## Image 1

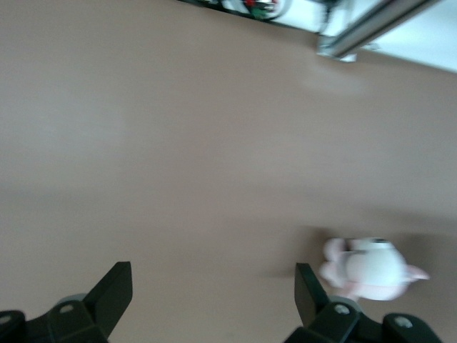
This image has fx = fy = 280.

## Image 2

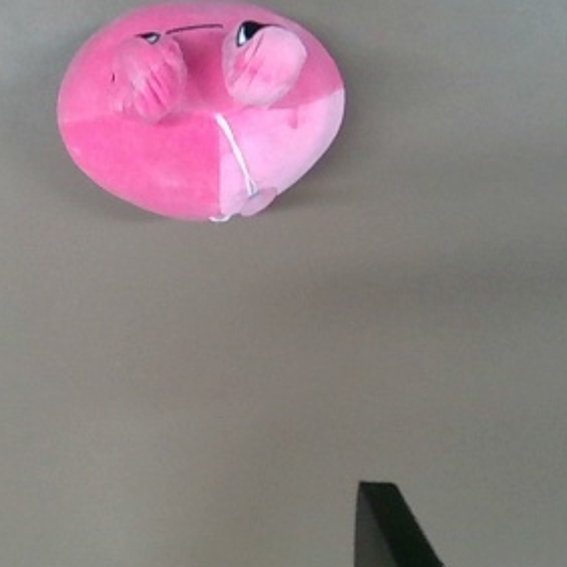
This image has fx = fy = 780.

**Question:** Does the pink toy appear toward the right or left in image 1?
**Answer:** right

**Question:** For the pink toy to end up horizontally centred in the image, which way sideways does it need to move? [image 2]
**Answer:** right

